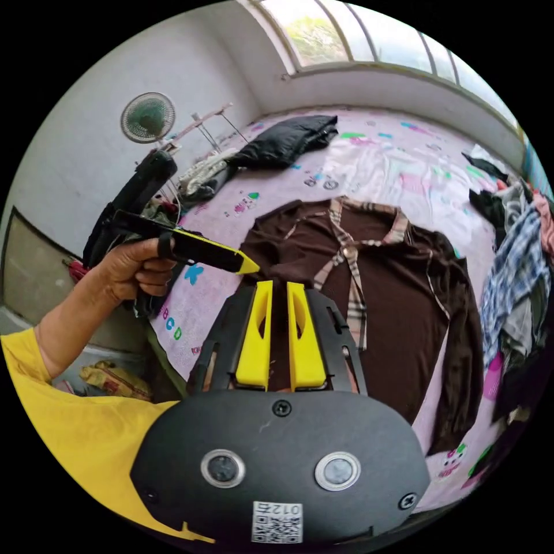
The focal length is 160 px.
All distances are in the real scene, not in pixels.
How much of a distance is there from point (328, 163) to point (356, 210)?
0.368 m

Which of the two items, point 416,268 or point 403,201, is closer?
point 416,268

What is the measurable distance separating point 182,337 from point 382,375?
2.071ft

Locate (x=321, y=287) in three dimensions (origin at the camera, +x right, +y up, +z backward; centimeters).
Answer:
(11.0, -1.2, -40.9)

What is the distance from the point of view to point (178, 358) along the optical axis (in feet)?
1.581

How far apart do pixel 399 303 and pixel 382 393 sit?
213 mm

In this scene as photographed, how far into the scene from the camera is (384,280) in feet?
1.173

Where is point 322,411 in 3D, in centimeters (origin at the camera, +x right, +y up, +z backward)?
(1.5, -4.4, -4.4)

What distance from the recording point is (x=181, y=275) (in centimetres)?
65.0

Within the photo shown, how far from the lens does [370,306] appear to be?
0.349 meters

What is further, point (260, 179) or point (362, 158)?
point (260, 179)

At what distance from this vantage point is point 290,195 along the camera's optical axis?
24.06 inches

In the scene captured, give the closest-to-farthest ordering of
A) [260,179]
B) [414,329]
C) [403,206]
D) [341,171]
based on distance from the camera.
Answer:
[414,329]
[403,206]
[341,171]
[260,179]

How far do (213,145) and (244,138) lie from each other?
1.649 ft

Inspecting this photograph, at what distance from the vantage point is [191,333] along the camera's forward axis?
1.664 ft

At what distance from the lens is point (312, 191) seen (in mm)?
583

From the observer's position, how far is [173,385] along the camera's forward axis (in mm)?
461

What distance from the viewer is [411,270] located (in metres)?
0.339

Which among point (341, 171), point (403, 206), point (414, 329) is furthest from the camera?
point (341, 171)

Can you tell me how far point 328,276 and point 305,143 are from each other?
2.502ft

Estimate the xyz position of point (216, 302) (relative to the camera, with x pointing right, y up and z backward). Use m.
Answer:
(-0.212, -0.067, -0.524)

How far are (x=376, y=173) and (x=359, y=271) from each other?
491 mm

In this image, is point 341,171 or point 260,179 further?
point 260,179
